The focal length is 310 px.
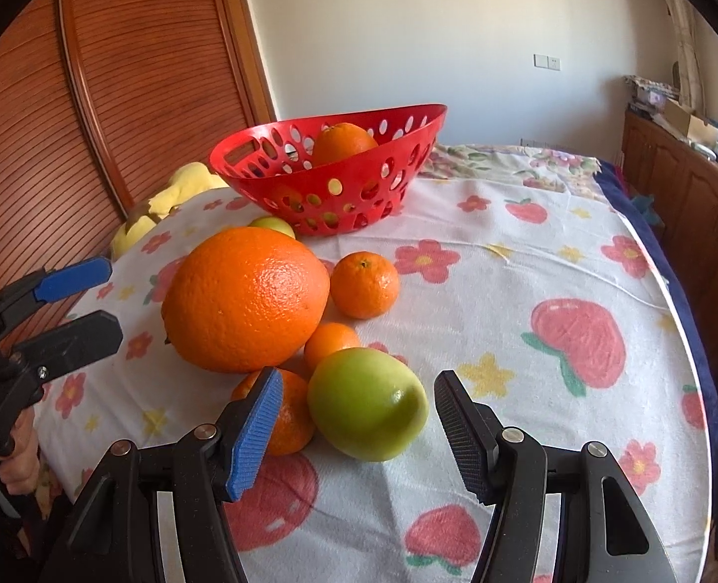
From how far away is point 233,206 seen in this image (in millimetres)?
407

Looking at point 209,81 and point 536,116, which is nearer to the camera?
point 209,81

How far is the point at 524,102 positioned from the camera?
1.461 metres

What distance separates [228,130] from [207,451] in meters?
1.295

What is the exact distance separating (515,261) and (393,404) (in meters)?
0.176

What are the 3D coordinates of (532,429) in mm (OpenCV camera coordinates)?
(92, 73, 131)

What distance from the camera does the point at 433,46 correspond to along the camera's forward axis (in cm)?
140.6

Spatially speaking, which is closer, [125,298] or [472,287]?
[472,287]

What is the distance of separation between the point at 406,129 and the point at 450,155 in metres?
0.906

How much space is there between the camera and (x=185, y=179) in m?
0.662

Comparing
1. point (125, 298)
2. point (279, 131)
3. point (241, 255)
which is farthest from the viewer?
point (279, 131)

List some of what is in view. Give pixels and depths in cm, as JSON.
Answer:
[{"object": "wooden slatted door", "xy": [133, 88], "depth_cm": 58.9}, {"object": "red perforated basket", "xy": [337, 198], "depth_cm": 23.2}]

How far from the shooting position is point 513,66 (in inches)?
51.85

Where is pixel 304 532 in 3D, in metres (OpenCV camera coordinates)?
(-0.026, 0.116, 0.112)

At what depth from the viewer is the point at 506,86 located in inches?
56.38

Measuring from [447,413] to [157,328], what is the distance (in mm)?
255

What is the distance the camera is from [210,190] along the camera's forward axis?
49.5 centimetres

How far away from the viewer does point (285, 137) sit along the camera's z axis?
361mm
